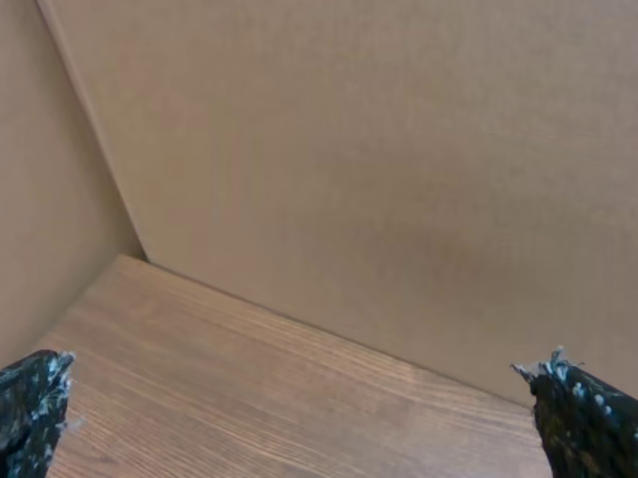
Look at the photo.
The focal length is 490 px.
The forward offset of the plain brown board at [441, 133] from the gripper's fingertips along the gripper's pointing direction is 30 cm.
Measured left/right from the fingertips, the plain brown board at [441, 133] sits 11 cm right.
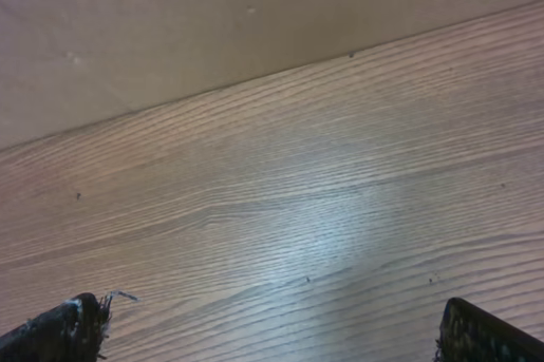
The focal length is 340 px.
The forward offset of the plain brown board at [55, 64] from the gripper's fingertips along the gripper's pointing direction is 31 cm.
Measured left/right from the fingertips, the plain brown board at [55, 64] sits 24 cm left.
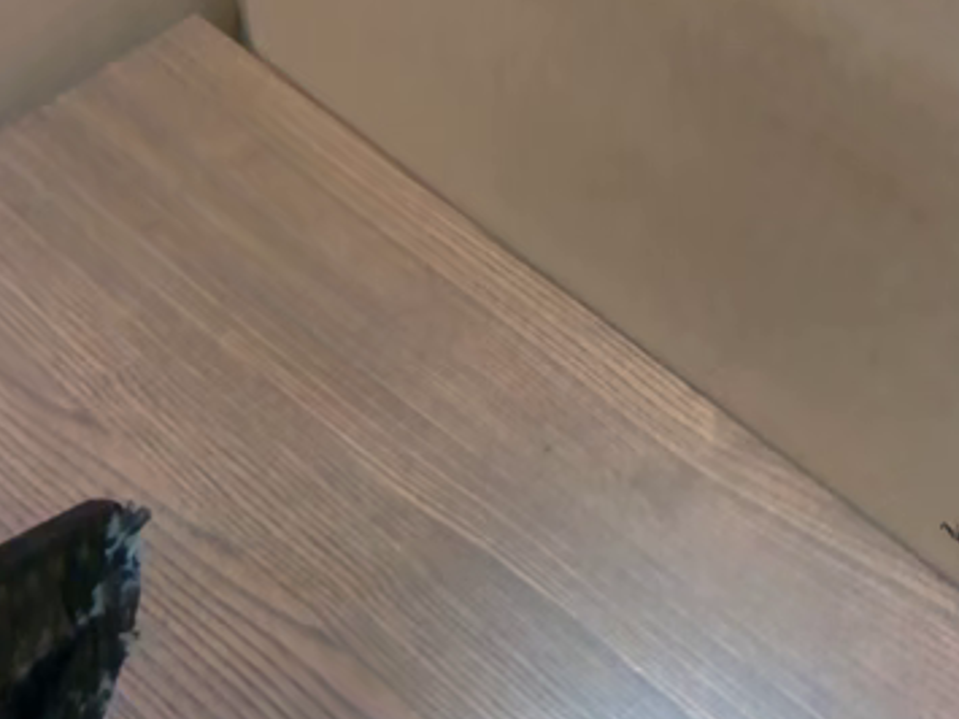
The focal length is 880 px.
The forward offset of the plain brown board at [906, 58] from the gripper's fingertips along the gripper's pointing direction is 28 cm.
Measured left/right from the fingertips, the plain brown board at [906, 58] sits 13 cm right.
